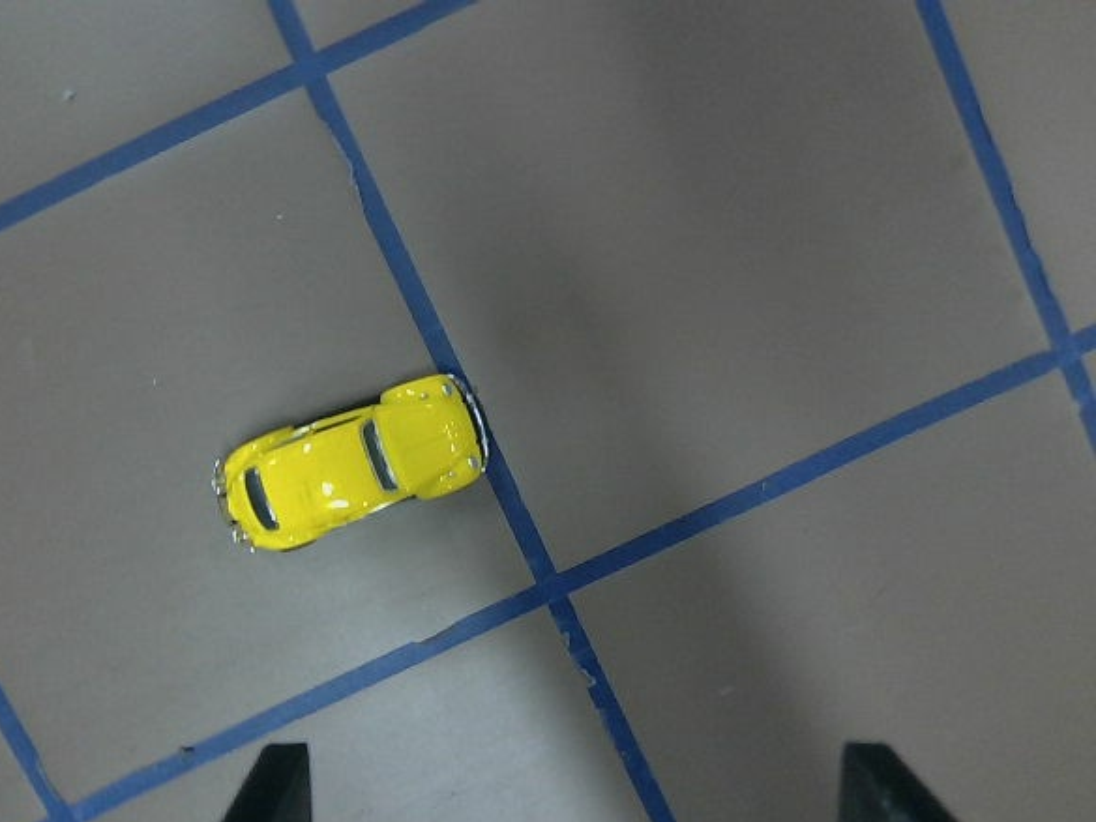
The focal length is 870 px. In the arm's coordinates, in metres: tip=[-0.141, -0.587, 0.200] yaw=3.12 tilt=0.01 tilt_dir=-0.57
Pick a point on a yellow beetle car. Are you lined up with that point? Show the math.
Yellow beetle car: pixel (302, 482)
Spot straight below the gripper: (537, 543)
Offset right in the picture ≈ -0.092 m
Offset up in the picture ≈ 0.029 m
Picture right, in the arm's axes = (cos(yaw), sin(yaw)) = (cos(3.12), sin(3.12)) = (-1.000, 0.022)
Picture up, in the arm's axes = (-sin(yaw), cos(yaw)) = (-0.022, -1.000)
Move = offset right * picture right + offset up * picture up = -0.092 * (-1.000, 0.022) + 0.029 * (-0.022, -1.000) = (0.091, -0.031) m
Goal = tip + move = (-0.141, -0.587) + (0.091, -0.031) = (-0.050, -0.618) m
Length of the move = sqrt(0.091^2 + (-0.031)^2) = 0.096 m
Lined up (within 0.02 m)? 0.096 >= 0.02, so no
